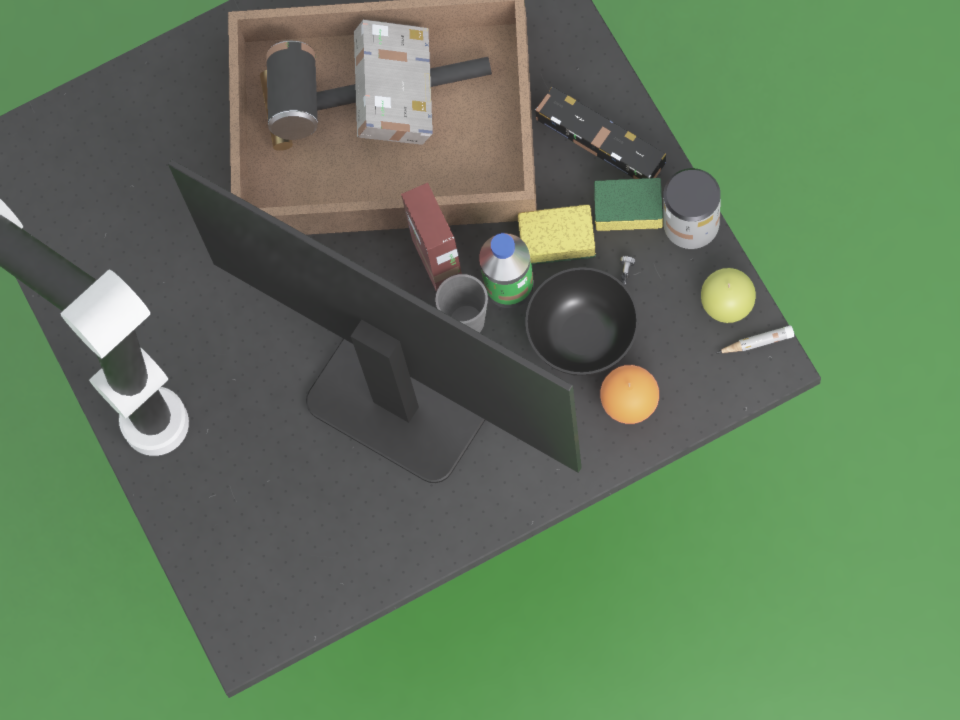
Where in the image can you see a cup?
[463, 300]

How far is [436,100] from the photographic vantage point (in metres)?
3.673

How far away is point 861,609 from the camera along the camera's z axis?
4175 mm

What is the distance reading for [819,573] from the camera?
4.197 metres

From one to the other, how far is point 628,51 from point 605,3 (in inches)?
3.80

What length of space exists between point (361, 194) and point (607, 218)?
13.28 inches

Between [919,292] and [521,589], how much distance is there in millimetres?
799

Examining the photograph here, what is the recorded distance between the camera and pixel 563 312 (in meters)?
3.562

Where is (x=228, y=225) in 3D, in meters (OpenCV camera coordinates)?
(-0.303, -0.162, 3.254)

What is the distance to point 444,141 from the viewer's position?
11.985 ft

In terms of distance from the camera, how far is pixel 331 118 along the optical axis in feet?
12.055

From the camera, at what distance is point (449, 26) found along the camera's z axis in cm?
369.9

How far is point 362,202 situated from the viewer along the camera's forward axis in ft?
11.664

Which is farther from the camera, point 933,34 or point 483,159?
point 933,34

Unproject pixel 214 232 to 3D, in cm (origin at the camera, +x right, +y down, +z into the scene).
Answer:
(-32.7, -15.7, 332.5)

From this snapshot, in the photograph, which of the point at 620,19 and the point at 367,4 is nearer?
the point at 367,4

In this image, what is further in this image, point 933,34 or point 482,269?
point 933,34

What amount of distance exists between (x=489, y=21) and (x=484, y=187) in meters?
0.239
